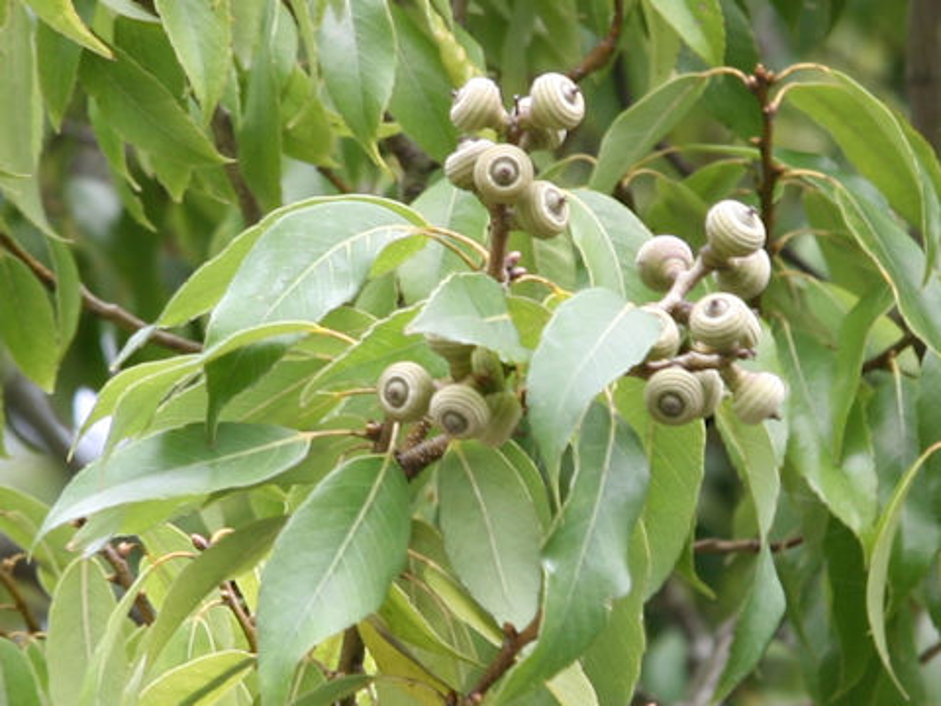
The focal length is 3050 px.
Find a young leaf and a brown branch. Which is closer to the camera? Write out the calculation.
Young leaf: pixel (179, 467), depth ≈ 68.8 cm
Brown branch: pixel (765, 144), depth ≈ 90.0 cm
Compare the depths: 68.8 < 90.0
Answer: young leaf
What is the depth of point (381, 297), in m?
0.880
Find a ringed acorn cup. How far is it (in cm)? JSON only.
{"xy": [459, 410], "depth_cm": 66.4}
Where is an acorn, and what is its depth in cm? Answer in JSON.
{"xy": [724, 322], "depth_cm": 65.1}
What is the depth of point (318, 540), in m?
0.675
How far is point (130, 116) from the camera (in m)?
0.876
